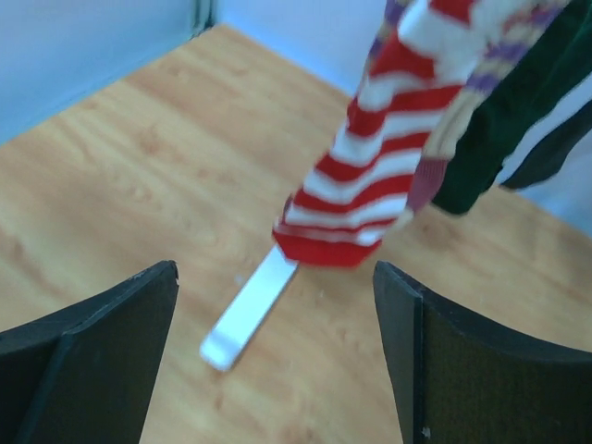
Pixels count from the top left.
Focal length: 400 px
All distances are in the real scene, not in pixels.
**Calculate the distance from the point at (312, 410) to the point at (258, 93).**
Roughly 40.1 cm in a straight line.

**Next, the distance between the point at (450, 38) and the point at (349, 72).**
My estimate is 48.7 cm.

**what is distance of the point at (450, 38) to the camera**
Looks like 12.5 cm.

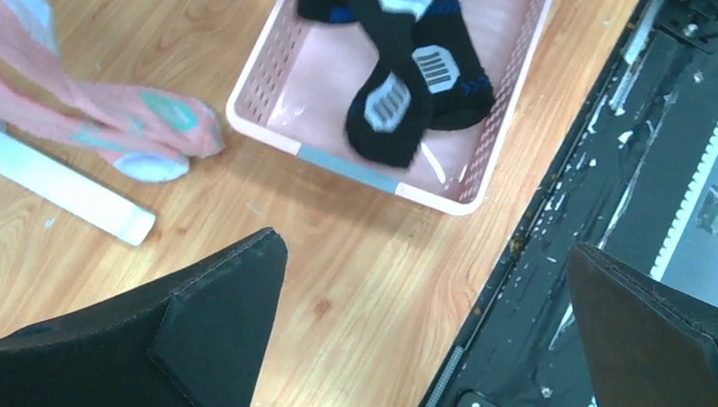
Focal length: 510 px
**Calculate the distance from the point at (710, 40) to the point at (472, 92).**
Roughly 27.1 cm in a straight line.

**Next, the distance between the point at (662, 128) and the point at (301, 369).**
My estimate is 41.4 cm.

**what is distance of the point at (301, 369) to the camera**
Looks like 45.0 cm.

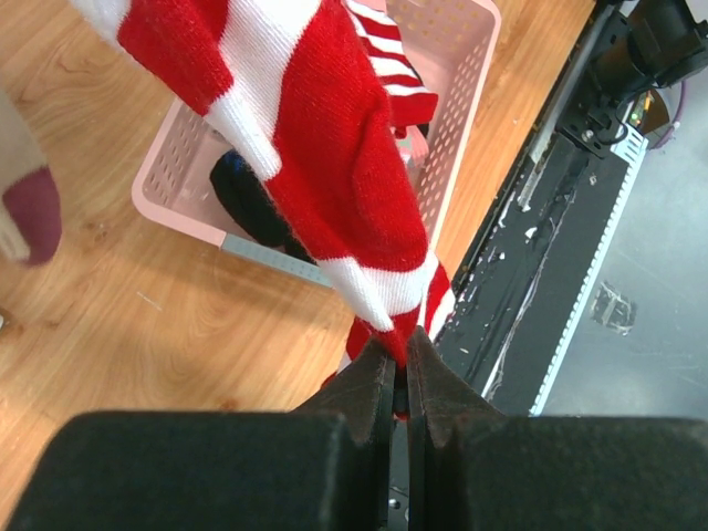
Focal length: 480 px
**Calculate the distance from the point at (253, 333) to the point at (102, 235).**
Roughly 13.8 cm in a straight line.

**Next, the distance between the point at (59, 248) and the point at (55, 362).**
My estimate is 8.5 cm.

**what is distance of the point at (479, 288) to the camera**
Looks like 46.2 cm.

